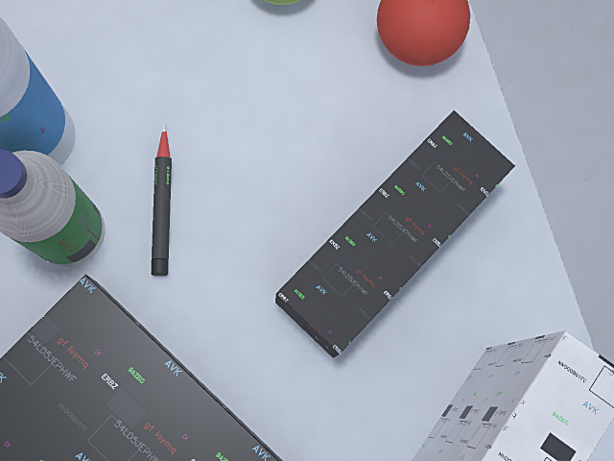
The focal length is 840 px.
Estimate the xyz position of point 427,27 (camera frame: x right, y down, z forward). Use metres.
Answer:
(0.103, -0.174, 0.719)

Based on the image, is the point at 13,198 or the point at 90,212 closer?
the point at 13,198

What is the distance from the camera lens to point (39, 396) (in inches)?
26.17

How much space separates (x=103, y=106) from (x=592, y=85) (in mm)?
994

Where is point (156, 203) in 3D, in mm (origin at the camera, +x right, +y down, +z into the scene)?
(-131, -24, 737)

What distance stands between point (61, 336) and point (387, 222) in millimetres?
277

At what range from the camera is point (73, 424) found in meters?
0.662

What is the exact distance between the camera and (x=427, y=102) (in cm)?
78.2

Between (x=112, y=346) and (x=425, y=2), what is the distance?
388mm

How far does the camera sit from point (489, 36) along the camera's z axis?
1.478m

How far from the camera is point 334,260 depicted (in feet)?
2.229

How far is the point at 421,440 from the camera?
2.369 feet

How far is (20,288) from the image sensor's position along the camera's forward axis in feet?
2.398

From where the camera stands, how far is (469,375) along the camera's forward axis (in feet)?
2.397

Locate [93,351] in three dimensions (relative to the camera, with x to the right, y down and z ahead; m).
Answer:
(-0.170, 0.097, 0.673)

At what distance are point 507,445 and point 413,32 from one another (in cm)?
36.4

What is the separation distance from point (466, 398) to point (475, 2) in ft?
3.242

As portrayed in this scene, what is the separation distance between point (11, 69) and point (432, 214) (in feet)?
1.115

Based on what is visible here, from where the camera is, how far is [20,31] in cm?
77.6
